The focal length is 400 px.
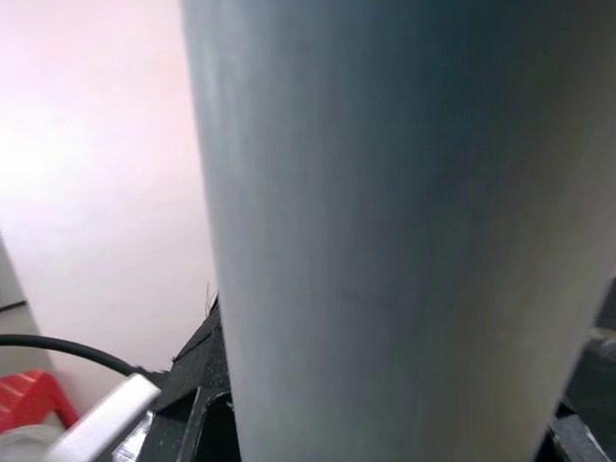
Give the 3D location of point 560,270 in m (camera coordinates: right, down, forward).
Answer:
(0.032, 0.005, 0.051)

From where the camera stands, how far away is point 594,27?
4.1 cm

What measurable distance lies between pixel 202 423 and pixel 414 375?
0.110ft

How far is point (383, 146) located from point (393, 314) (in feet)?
0.071

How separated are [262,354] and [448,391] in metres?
0.027

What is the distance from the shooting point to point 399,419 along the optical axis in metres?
0.058

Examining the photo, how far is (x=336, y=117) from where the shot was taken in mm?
46

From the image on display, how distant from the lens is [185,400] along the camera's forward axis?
0.065 meters

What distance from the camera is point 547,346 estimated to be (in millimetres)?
56

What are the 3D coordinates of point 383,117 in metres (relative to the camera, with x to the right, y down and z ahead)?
(0.008, -0.013, 0.045)

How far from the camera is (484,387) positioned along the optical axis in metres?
0.056

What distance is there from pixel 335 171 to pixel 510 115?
20 mm

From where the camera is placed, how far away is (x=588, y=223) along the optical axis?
4.9 centimetres

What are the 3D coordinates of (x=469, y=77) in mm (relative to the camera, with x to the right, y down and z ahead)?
(17, -16, 42)

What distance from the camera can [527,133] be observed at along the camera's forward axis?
44 mm

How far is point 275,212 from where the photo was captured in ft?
0.174

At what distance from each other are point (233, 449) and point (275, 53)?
0.200ft

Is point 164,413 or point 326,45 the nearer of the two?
point 326,45
